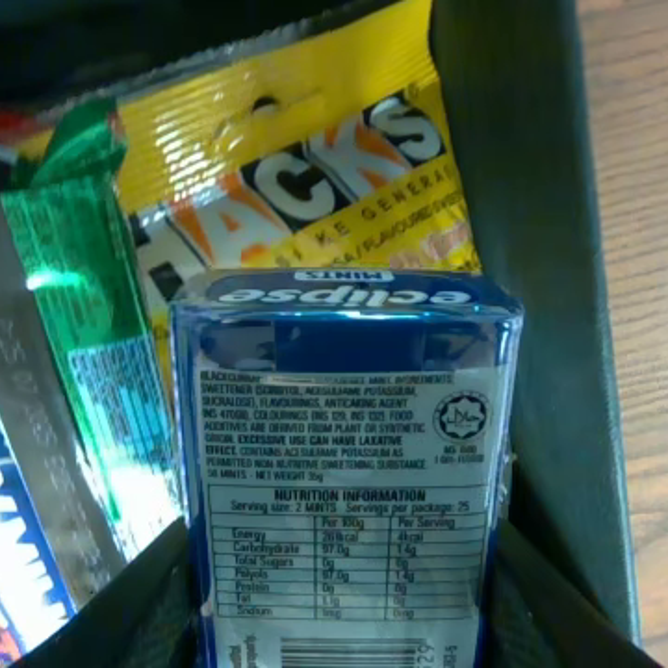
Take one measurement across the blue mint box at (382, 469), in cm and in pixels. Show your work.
True size: about 3.8 cm
Endpoints: (182, 469), (507, 469)
Size in the image = 507 - 182 = 325 px
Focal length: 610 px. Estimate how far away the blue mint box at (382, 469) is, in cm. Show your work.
Distance = focal length * true size / size in the image = 610 * 3.8 / 325 = 7.1 cm
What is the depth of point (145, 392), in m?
0.102
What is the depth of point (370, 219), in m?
0.137
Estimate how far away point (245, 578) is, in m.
0.074
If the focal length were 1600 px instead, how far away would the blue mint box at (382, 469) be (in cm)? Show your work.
Distance = focal length * true size / size in the image = 1600 * 3.8 / 325 = 18.7 cm
